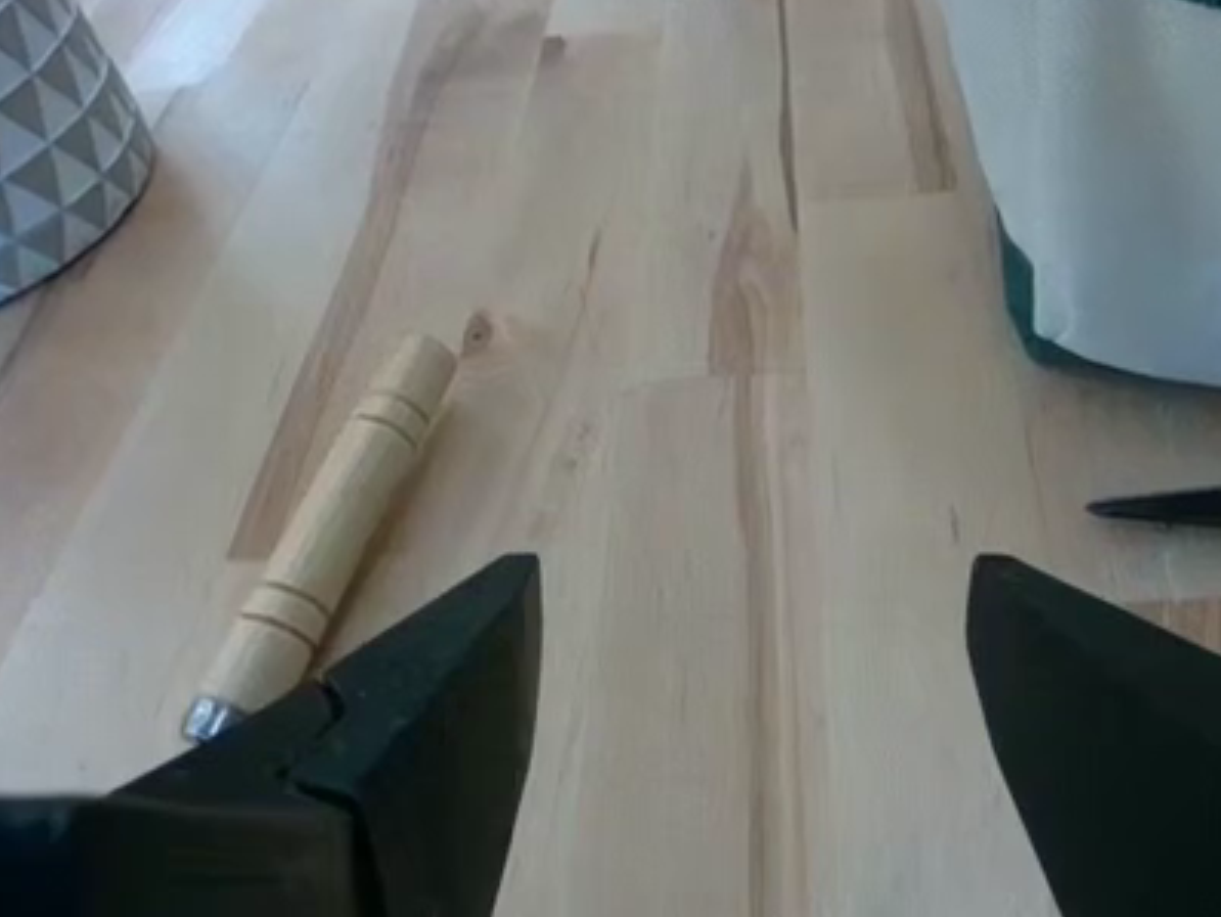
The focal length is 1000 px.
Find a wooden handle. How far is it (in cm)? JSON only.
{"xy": [286, 611], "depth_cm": 19.4}
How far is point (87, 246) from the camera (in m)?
0.311
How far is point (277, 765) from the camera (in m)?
0.062
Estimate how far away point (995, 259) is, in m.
0.249
